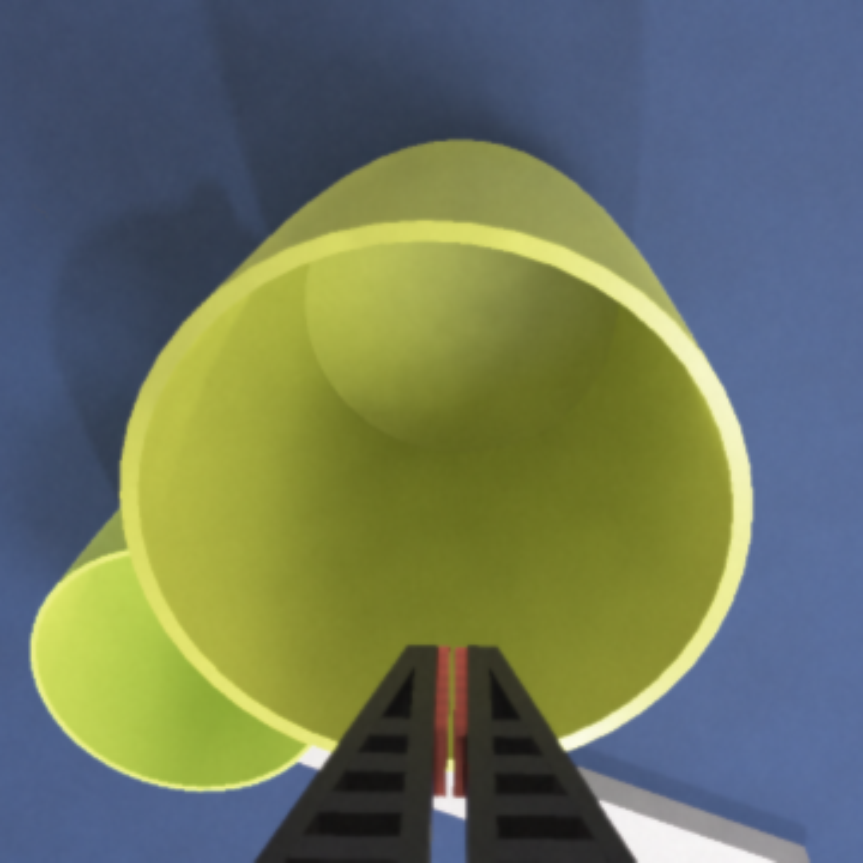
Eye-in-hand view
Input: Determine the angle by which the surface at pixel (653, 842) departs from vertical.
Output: 90 deg
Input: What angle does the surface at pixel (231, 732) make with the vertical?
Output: 1 deg
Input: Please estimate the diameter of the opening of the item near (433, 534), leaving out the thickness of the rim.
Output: 113 mm
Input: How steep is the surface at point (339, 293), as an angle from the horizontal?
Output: 0 deg
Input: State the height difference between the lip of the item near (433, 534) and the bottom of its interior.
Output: 139 mm
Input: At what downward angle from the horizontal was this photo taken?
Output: 65 deg
